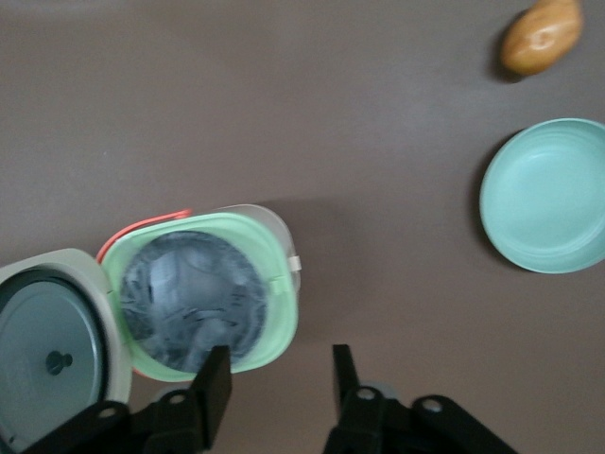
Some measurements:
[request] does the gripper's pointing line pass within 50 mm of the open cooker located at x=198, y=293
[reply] No.
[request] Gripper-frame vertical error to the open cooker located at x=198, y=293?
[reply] It's 3.1 cm down in the gripper's frame.
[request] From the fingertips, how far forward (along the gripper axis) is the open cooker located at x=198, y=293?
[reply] It's 18.1 cm.
